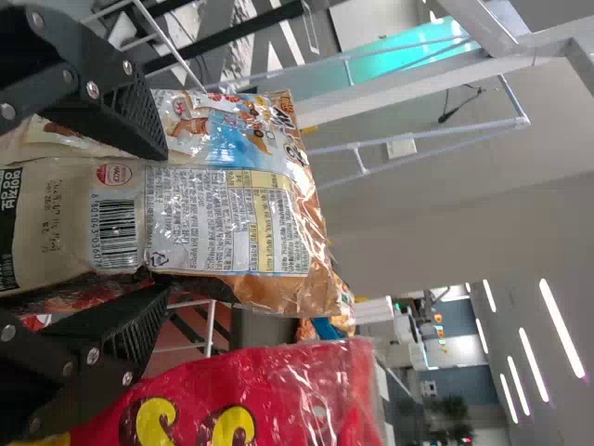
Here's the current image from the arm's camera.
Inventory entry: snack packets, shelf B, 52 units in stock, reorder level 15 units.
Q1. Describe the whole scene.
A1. A black gripper holds a shiny snack package with its printed back and barcode facing the camera, and a red package with yellow lettering sits below it. Behind them are white wire racks and a large indoor room with bright strip lights. The view appears turned on its side.

Q2. Taking depth into account, what's the distance between the brown-and-silver bag near x=224, y=217 and the spot at x=174, y=112 (centimetres)? Number only.
A2. 7

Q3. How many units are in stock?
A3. There are 52 units in stock.

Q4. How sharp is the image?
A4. Somewhat soft, with a blurry background.

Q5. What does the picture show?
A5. A black robotic gripper is grasping a packaged snack in an indoor space, with another red package close by.

